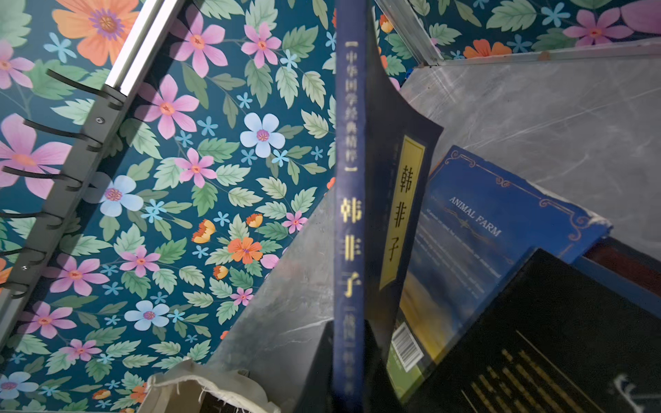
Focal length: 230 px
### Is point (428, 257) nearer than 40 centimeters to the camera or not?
yes

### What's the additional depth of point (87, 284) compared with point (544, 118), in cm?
23.5 centimeters

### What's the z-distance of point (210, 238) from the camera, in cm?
52.7 centimeters

